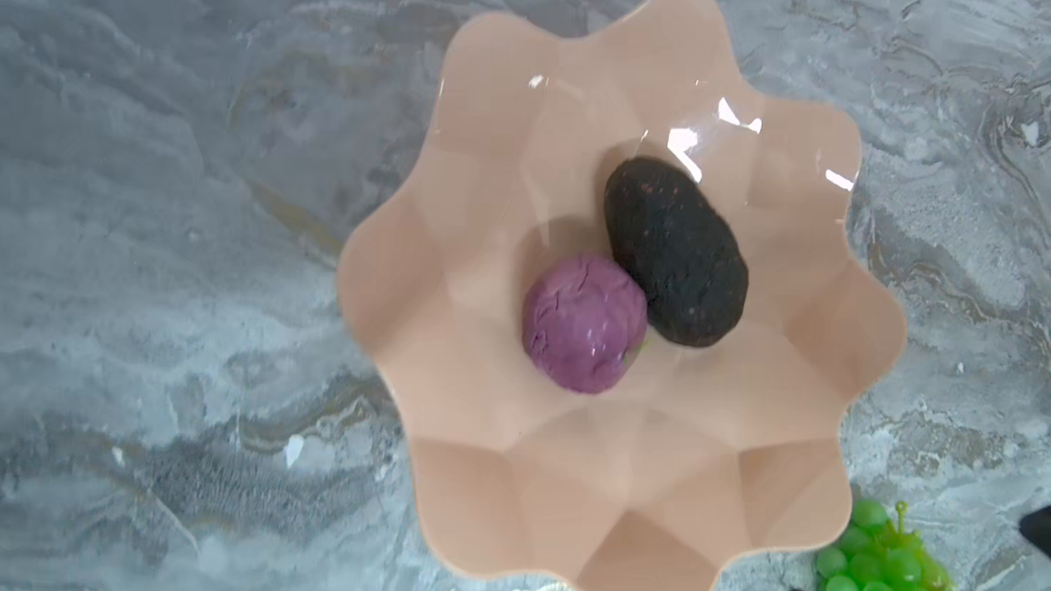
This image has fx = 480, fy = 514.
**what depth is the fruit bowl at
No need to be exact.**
0.24 m.

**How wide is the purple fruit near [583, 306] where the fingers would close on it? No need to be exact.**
0.05 m.

